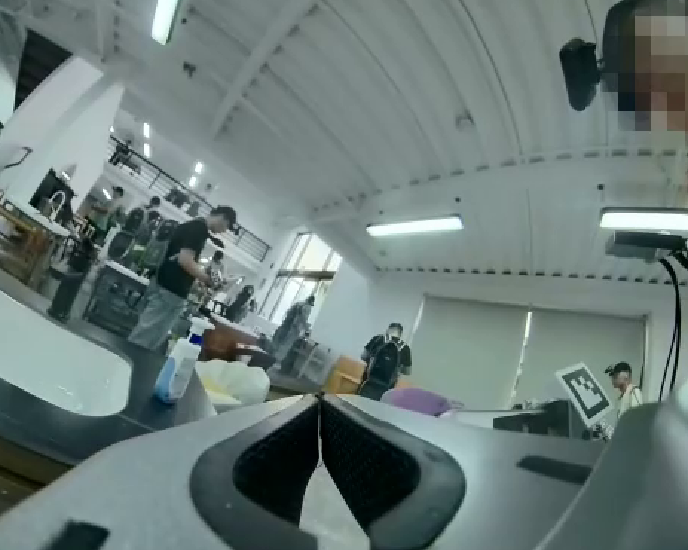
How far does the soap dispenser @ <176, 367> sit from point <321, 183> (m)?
roughly 3.03 metres
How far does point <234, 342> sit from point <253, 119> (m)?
roughly 2.71 metres
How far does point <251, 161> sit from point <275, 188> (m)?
roughly 0.53 metres
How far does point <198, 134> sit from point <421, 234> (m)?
roughly 3.35 metres
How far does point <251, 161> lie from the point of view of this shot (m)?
roughly 2.88 metres
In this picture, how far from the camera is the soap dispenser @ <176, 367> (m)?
roughly 0.32 metres
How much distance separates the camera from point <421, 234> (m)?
roughly 3.20 metres
